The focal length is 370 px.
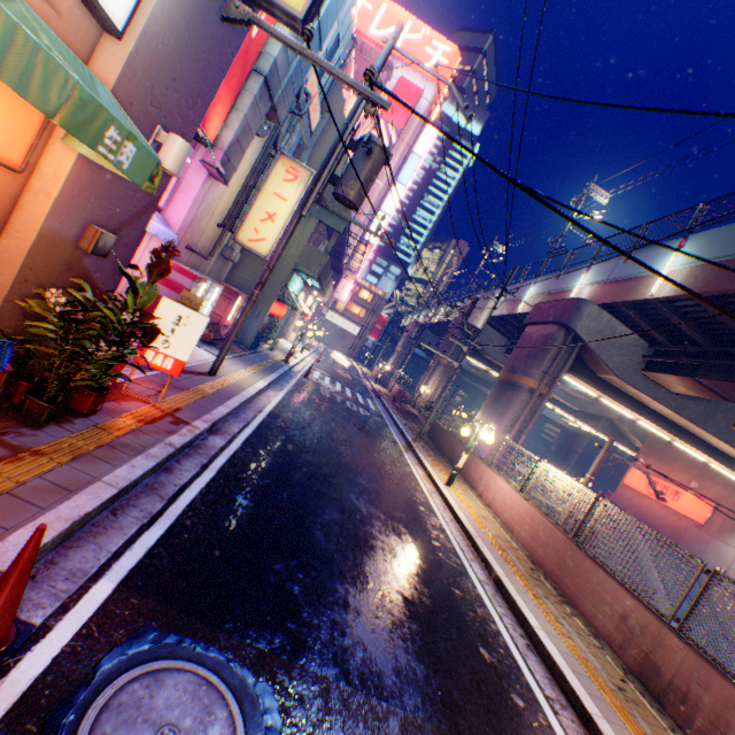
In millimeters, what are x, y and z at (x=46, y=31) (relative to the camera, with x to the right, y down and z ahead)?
(-2465, -2580, 2822)

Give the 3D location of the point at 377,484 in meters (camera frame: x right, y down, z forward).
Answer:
(0.24, 2.89, 9.12)

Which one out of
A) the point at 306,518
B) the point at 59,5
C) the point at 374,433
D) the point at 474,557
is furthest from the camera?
the point at 374,433

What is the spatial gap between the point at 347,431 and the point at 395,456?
194cm

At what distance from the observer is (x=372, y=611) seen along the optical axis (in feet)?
14.9

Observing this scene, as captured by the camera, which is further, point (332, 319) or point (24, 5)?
point (332, 319)

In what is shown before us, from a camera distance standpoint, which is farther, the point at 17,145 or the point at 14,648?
the point at 17,145

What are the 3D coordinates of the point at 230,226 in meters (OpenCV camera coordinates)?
(-4.65, -4.77, 12.46)

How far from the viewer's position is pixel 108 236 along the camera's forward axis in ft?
14.3

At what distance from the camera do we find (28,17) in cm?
241

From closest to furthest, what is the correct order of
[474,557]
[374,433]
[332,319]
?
[474,557], [374,433], [332,319]

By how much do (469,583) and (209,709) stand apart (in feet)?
17.1

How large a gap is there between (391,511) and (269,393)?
581 cm

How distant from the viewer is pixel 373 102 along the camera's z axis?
15.4 feet

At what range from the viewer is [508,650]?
531cm

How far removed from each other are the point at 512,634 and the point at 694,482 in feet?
89.7

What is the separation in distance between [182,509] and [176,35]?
211 inches

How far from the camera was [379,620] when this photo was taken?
14.6 ft

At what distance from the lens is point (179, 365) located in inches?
255

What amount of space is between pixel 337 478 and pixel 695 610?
6.39 meters

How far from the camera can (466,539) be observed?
8703mm

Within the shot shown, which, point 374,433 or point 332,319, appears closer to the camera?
point 374,433

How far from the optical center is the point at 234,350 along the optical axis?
567 inches
